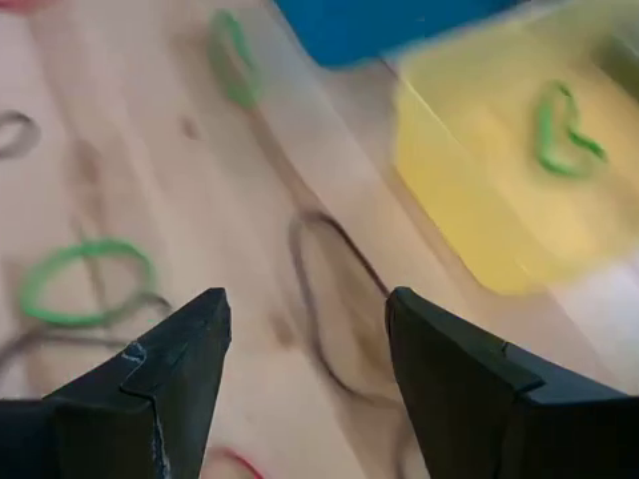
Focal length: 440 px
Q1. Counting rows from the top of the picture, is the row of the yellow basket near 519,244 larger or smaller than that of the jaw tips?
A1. smaller

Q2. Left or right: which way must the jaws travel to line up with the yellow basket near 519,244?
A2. right

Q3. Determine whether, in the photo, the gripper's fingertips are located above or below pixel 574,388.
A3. above

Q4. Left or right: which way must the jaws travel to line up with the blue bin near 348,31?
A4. right

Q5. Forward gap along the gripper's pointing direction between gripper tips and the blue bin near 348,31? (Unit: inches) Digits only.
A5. 8.2

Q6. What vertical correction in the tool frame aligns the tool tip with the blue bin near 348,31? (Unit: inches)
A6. up: 3.2

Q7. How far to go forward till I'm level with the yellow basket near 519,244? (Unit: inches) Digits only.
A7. 2.7

